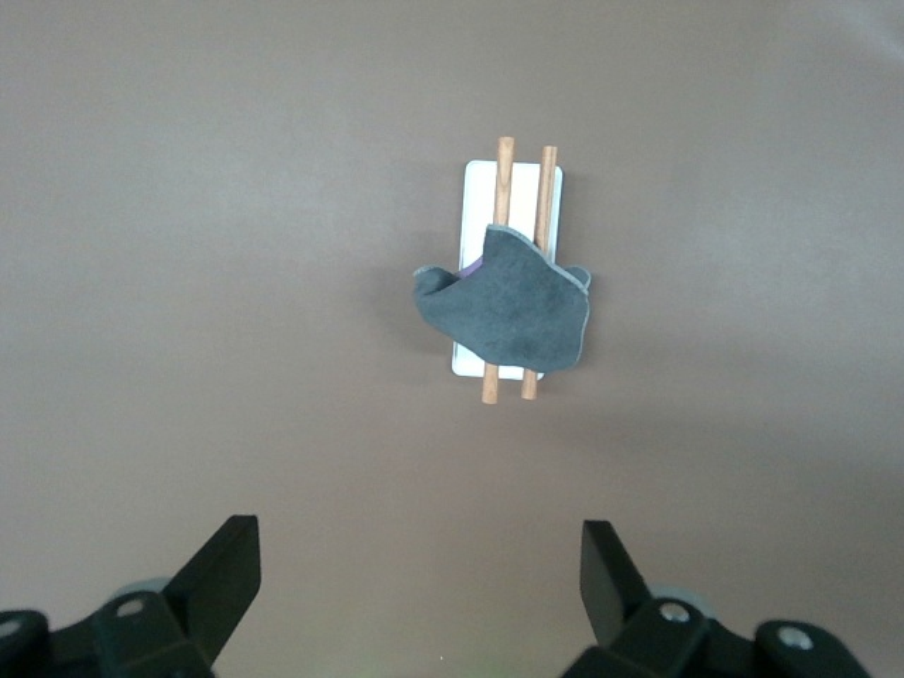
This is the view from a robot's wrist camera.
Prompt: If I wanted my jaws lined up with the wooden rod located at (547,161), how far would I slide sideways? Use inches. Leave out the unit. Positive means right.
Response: 3.7

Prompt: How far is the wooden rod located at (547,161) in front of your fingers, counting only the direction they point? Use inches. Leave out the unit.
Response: 14.3

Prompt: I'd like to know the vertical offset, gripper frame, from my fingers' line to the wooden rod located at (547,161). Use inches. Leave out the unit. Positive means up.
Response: 7.9

